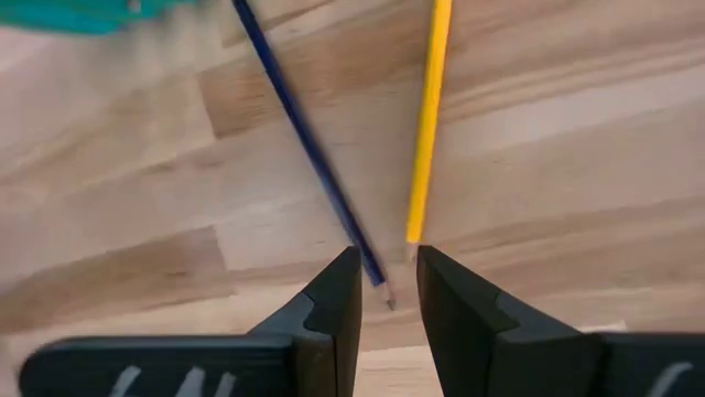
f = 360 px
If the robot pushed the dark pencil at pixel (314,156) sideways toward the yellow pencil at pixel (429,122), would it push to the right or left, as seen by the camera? Right
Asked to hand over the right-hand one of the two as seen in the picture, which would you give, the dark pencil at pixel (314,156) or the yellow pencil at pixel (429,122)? The yellow pencil
